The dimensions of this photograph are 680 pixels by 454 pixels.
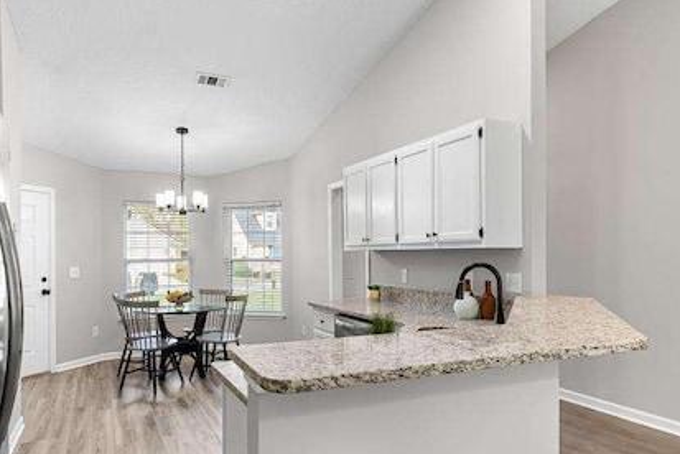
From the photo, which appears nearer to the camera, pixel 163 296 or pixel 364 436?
pixel 364 436

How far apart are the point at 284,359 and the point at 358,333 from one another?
2291mm

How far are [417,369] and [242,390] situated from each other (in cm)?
53

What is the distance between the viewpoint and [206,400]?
14.1 ft

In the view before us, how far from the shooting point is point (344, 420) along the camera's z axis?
3.90ft

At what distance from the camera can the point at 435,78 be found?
12.1 ft

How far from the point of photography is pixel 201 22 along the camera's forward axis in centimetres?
350

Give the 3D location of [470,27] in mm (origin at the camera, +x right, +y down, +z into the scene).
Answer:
(861, -1309, 3325)

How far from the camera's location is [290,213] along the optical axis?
6619 millimetres

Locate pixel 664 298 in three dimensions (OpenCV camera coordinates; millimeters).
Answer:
(2384, 535, 3517)

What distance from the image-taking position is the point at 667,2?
3.64 metres

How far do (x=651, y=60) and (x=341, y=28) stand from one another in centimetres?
233

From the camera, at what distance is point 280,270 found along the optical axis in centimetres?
673

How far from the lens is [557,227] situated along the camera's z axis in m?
4.35

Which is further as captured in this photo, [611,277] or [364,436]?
[611,277]

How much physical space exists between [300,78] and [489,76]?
1.95 meters

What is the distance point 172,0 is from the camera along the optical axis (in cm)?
325

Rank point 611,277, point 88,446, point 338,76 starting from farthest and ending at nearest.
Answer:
point 338,76, point 611,277, point 88,446

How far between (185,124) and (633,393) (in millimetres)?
4799

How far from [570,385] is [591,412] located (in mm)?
300

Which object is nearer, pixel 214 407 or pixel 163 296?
pixel 214 407

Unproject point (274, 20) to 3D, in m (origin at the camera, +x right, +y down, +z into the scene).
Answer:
(-0.47, -1.46, 3.60)

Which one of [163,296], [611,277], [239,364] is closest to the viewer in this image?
[239,364]
